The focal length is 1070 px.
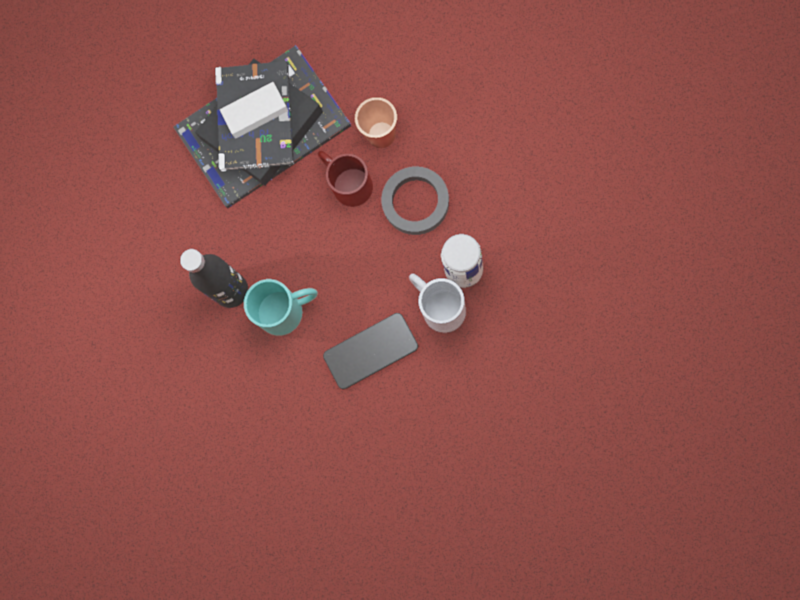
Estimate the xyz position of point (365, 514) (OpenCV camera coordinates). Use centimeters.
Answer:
(-5.4, 33.7, 167.8)

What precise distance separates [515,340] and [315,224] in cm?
38.1

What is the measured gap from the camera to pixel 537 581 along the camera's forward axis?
64.40 inches

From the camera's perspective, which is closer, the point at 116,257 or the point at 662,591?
the point at 662,591

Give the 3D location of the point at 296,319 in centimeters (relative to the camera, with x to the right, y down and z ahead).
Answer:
(-16.6, 3.1, 171.6)

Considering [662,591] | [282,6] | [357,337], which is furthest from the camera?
[282,6]

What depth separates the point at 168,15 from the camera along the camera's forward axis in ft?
6.121

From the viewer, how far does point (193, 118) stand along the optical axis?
1810 millimetres

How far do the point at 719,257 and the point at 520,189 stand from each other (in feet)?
1.097

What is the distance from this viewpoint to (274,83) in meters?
1.753

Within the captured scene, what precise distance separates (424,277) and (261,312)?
0.894 ft

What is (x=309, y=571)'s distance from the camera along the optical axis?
5.481 ft

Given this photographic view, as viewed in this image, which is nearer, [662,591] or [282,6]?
[662,591]

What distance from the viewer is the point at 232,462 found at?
5.620ft

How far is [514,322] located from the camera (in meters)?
1.711

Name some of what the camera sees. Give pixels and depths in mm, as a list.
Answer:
- box (254, 110): 1722 mm
- book (265, 137): 1737 mm

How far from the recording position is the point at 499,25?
1.805 metres

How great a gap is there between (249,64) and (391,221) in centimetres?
35.6
